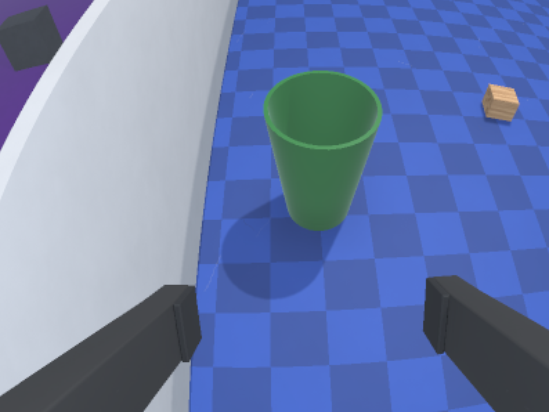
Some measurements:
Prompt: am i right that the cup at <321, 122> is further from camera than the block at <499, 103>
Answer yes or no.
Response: no

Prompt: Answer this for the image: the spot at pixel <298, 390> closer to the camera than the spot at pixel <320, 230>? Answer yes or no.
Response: yes

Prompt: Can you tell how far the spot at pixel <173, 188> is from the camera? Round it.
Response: 0.52 meters

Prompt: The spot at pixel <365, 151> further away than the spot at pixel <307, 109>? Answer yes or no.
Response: no

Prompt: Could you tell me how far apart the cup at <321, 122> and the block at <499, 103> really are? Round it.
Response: 0.23 meters

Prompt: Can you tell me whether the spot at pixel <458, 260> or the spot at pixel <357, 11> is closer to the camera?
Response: the spot at pixel <458, 260>

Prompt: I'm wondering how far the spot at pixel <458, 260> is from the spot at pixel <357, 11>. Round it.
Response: 0.41 meters

